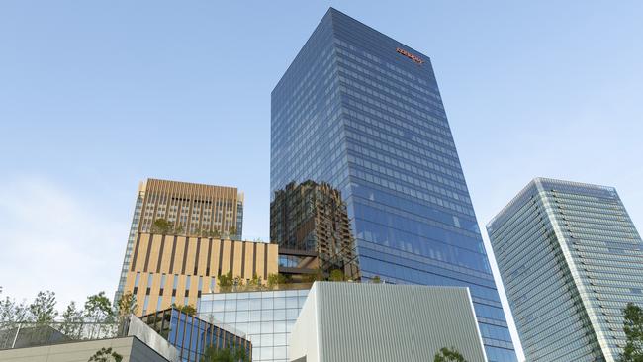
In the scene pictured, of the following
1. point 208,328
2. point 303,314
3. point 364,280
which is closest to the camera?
point 303,314

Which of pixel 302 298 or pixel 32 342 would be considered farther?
pixel 302 298

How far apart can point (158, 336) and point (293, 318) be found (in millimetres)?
30682

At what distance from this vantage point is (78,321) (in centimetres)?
3494

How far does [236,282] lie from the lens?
77.9 metres

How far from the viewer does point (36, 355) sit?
32.9 m

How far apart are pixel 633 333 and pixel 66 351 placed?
116 feet

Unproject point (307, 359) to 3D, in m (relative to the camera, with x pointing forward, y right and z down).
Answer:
(45.47, -1.30, 16.22)

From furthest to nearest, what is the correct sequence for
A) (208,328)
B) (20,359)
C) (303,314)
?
(208,328) > (303,314) > (20,359)

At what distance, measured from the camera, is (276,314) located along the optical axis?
68.8 meters

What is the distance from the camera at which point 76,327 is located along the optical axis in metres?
35.0

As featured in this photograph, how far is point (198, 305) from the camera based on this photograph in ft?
238

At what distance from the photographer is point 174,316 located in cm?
5688

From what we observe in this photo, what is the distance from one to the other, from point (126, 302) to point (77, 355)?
117ft

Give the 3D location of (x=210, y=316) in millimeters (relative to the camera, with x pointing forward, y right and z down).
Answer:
(65438, -14549, 17782)

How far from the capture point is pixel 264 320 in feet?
224

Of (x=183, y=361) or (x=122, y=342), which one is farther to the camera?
(x=183, y=361)

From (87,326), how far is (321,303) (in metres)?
18.5

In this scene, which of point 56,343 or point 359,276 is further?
point 359,276

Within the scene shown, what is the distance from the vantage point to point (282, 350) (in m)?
65.8

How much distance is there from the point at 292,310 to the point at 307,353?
23.2 m

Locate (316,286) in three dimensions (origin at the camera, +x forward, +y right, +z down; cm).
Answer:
(4478, -49, 943)

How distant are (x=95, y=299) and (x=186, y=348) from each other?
11638mm
